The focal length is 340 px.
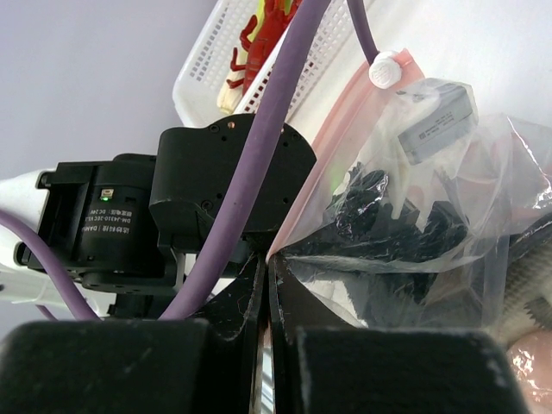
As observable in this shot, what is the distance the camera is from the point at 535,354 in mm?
232

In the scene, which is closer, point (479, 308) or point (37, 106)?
point (479, 308)

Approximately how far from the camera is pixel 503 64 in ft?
1.016

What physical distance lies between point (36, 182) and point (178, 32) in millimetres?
758

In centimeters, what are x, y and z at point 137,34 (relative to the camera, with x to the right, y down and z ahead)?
(-31.6, -40.0, 76.5)

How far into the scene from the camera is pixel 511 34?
0.312 metres

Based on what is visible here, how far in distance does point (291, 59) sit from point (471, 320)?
8.63 inches

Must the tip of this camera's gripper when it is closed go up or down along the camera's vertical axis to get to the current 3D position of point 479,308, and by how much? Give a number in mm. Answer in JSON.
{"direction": "down", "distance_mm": 49}

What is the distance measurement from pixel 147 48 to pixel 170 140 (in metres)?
0.782

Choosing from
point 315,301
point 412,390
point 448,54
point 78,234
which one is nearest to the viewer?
point 412,390

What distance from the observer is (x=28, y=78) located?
654 millimetres

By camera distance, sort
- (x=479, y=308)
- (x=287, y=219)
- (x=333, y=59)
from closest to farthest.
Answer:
(x=287, y=219)
(x=479, y=308)
(x=333, y=59)

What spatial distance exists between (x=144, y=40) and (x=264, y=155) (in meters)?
0.825

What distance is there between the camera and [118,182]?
190 millimetres

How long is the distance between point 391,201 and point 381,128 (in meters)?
0.045

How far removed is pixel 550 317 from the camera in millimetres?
233

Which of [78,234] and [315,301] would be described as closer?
[315,301]

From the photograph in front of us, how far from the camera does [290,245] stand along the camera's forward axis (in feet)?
0.488

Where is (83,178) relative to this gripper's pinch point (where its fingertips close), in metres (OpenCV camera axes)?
(-0.107, -0.038, 0.044)

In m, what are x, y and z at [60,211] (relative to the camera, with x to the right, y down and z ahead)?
(-0.123, 0.001, 0.191)

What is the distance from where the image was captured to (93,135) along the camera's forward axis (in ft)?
2.435

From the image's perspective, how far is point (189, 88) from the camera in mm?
622

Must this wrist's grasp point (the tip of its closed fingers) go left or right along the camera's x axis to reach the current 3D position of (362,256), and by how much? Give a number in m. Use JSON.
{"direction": "right", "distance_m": 0.051}

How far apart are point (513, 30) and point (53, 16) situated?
0.781m

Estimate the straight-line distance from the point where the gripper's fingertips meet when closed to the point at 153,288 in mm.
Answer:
81

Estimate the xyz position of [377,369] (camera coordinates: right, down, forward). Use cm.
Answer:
(0.9, 1.5, 3.1)

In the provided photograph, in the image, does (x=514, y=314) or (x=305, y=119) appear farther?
(x=305, y=119)
